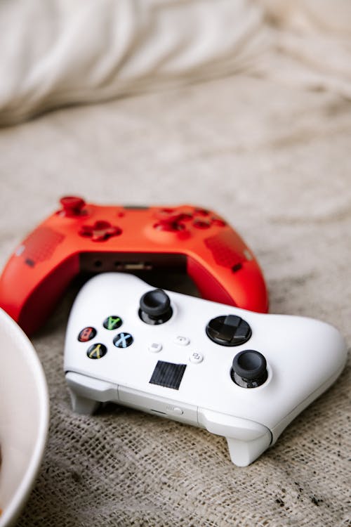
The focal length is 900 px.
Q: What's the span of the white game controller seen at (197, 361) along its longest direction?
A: 5.6 inches
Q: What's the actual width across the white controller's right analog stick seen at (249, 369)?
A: 0.7 inches
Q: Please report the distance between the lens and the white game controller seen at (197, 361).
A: 18.7 inches
